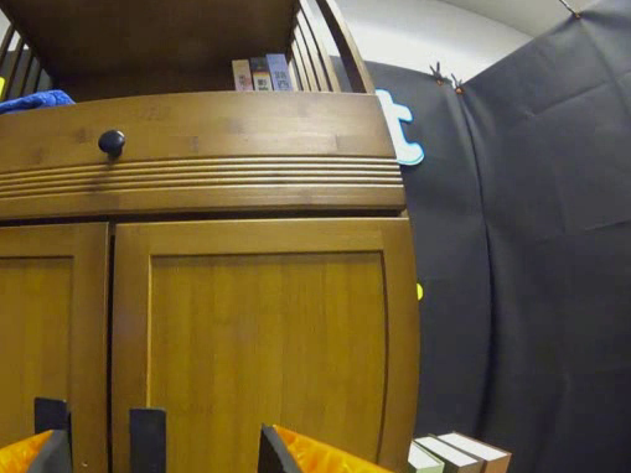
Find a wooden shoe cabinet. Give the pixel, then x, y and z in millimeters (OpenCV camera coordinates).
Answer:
(159, 183), at (-141, -57, 341)

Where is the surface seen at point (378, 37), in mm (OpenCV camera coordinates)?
(389, -1029, 1660)

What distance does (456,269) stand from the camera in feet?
3.55

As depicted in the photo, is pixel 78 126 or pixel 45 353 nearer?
pixel 45 353

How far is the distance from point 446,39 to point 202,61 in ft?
5.40

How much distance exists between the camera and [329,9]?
0.51 metres

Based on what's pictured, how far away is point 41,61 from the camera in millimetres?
671

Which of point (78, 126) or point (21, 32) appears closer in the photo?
point (78, 126)

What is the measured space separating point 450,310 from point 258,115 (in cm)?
87.1

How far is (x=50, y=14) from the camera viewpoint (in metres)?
0.56

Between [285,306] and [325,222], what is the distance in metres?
0.09

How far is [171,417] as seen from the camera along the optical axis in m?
0.29

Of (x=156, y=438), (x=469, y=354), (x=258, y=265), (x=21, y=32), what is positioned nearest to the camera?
(x=156, y=438)

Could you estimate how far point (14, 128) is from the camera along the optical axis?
32.4 centimetres

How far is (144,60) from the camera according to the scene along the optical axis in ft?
2.55

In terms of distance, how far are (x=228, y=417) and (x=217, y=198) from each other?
8.69 inches

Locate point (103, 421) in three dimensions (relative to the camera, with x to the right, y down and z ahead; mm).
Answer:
(-169, 186, 271)

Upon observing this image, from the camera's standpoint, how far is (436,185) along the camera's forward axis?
3.706 feet
